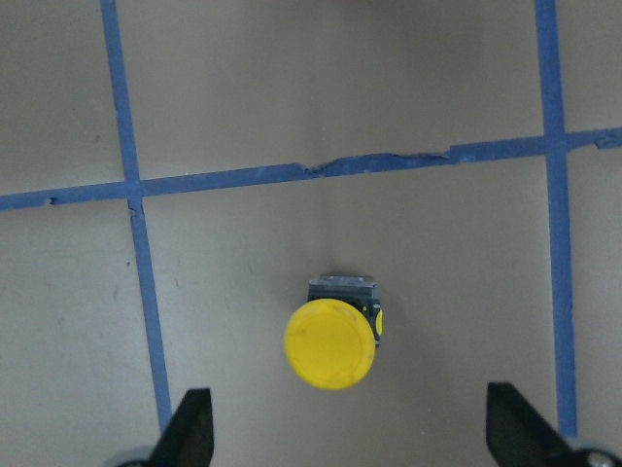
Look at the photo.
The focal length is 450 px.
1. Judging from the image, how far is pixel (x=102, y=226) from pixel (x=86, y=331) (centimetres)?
7.1 centimetres
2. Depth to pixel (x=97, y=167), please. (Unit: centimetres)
27.9 centimetres
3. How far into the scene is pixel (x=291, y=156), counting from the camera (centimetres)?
25.6 centimetres
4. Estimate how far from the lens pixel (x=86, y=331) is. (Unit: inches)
11.6 inches
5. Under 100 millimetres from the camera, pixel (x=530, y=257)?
no
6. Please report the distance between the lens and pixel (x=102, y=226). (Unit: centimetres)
28.3 centimetres
